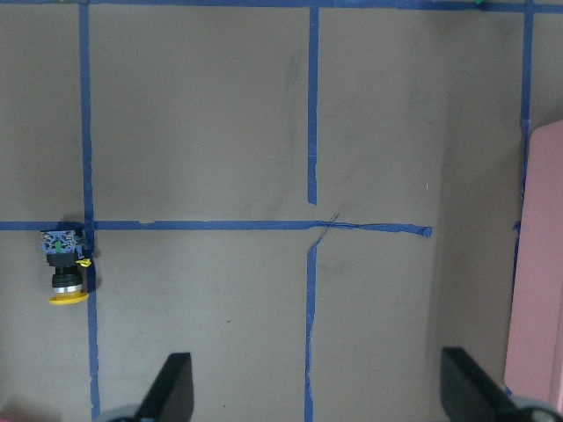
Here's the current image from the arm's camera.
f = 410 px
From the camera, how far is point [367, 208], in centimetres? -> Roughly 45.3 centimetres.
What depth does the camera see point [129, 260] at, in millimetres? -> Around 449 millimetres.
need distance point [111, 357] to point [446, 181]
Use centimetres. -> Just about 42.3 centimetres.
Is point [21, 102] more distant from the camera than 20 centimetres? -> Yes.
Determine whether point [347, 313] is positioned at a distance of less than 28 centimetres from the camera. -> No.
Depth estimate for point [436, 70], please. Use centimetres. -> About 44.2 centimetres from the camera.
